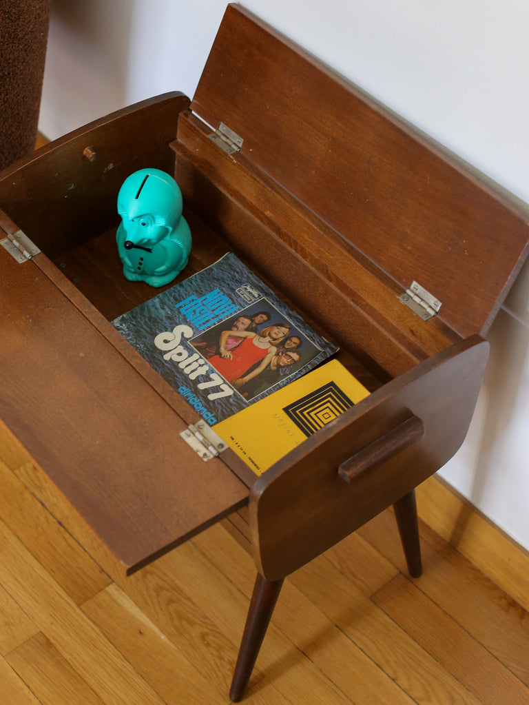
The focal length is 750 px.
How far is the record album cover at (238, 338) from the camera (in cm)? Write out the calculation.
Endpoints: (112, 323), (337, 348)
Actual size ≈ 32.3 cm
Size in pixels = √((337 − 112)² + (348 − 323)²) = 226 px
Depth = focal length × actual size ÷ size in pixels = 750 × 32.3 ÷ 226 = 107.2 cm
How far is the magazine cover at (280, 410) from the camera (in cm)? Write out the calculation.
Endpoints: (235, 452), (347, 370)
Actual size ≈ 18.2 cm
Size in pixels = √((347 − 235)² + (452 − 370)²) = 139 px
Depth = focal length × actual size ÷ size in pixels = 750 × 18.2 ÷ 139 = 98.2 cm
